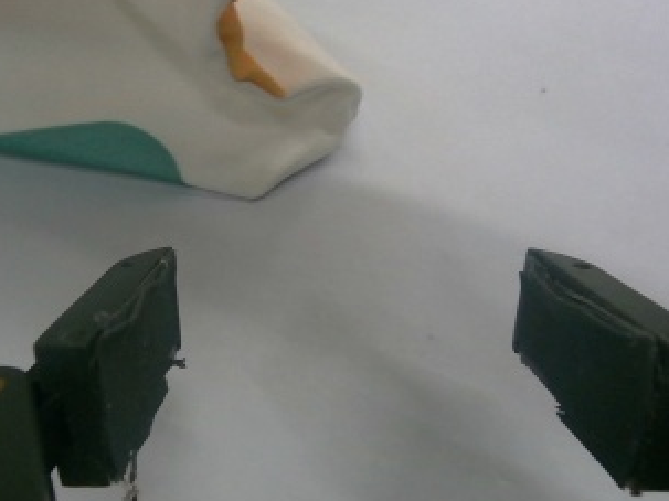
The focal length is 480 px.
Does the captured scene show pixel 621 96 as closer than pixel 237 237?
No

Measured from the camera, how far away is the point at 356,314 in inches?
5.84

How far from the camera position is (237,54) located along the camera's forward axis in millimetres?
142

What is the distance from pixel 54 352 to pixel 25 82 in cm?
13.0

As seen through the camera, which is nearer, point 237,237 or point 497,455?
point 497,455

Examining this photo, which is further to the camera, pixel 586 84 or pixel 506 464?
pixel 586 84

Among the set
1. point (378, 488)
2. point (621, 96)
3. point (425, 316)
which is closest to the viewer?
point (378, 488)

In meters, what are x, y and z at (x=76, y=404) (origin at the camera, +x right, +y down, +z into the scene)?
(-0.035, 0.021, 0.063)

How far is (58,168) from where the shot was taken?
17.1 centimetres

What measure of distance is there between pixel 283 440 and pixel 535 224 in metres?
0.113

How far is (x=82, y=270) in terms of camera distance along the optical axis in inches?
5.86

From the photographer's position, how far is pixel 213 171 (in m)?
0.163

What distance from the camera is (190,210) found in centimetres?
16.5

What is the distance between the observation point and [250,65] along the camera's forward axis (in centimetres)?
14.5

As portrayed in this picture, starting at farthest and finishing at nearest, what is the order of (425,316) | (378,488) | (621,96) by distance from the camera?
(621,96) → (425,316) → (378,488)

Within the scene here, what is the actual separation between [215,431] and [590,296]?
0.097 meters

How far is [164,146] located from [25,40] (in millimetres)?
53

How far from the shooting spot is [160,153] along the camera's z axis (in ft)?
0.525

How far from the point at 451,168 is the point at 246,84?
8.3cm

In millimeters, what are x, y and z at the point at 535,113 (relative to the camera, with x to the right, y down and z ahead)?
(84, -58, 206)

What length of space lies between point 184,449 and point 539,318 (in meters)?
0.093

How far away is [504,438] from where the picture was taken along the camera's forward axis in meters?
0.132

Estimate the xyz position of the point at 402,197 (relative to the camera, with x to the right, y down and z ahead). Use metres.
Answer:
(0.024, -0.019, 0.175)
